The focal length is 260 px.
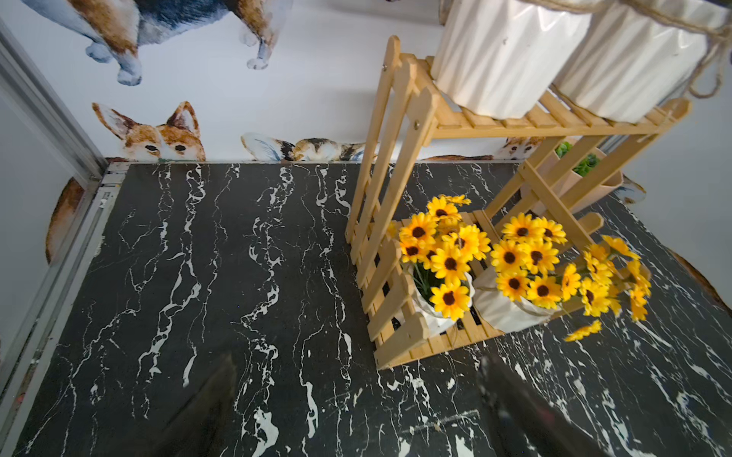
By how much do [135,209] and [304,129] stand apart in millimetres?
309

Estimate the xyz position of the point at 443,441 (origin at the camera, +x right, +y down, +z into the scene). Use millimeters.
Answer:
(103, 248, 309)

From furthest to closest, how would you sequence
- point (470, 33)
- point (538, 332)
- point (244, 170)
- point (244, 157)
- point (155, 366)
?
point (244, 157) > point (244, 170) > point (538, 332) > point (155, 366) > point (470, 33)

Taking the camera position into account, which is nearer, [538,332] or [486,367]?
[486,367]

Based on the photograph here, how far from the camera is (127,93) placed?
397mm

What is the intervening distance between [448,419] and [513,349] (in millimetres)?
150

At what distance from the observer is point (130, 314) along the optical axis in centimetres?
32.8

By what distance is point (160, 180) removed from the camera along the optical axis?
1.473 feet

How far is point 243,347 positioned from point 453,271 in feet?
0.908

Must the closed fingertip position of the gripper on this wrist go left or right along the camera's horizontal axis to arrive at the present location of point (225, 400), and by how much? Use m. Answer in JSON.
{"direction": "left", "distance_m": 0.044}

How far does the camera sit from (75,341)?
303mm

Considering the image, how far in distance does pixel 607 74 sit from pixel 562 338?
37.5 cm

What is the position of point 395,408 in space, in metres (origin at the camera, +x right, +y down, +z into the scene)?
(0.047, 0.218, 0.320)

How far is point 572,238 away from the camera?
0.352 m

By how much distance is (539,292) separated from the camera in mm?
287

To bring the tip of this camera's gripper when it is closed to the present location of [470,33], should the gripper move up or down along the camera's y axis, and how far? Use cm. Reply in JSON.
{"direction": "up", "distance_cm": 17.0}

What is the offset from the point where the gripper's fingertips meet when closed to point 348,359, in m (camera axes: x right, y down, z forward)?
(-0.014, 0.121, 0.247)

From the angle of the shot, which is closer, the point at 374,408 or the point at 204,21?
the point at 374,408

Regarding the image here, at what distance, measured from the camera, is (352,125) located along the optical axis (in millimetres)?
525

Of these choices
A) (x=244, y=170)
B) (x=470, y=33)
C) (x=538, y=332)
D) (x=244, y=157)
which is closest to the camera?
(x=470, y=33)

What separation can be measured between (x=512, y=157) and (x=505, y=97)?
609mm

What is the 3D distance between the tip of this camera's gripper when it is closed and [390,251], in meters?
0.173

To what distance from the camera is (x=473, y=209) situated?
54.4 cm

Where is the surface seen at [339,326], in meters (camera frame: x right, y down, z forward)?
(-0.027, 0.138, 0.364)

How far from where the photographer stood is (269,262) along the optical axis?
0.400 meters

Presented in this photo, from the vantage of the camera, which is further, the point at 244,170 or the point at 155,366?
the point at 244,170

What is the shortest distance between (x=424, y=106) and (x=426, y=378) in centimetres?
32.3
